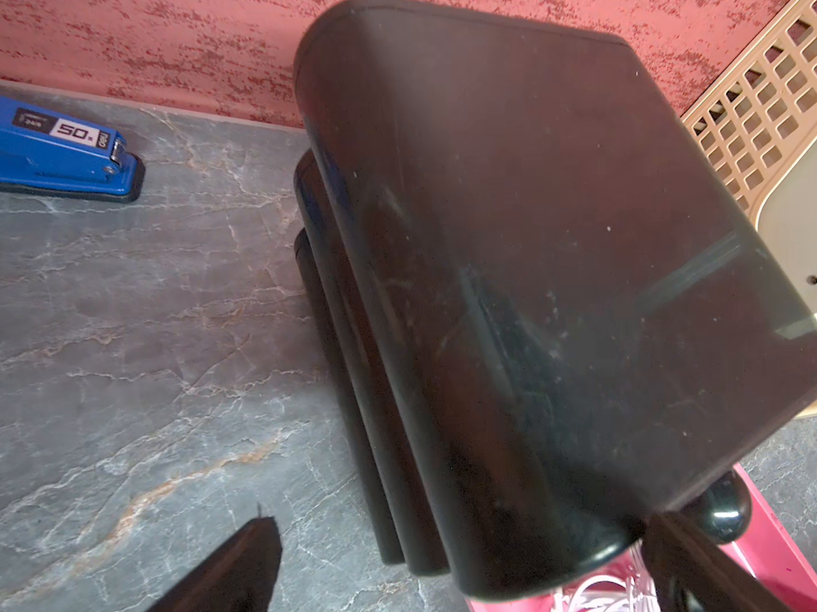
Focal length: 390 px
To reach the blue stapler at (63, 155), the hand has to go left.
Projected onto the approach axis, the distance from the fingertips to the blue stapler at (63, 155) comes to 7 inches.
